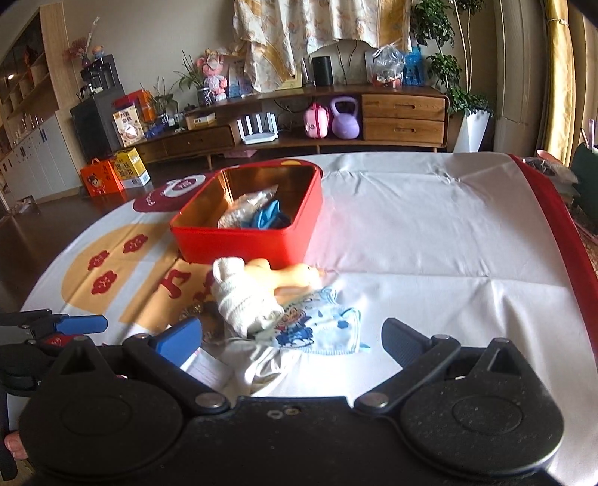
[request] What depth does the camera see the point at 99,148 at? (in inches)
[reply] Roughly 75 inches
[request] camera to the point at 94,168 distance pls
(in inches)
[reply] Roughly 75 inches
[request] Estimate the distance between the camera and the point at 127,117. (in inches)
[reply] Roughly 70 inches
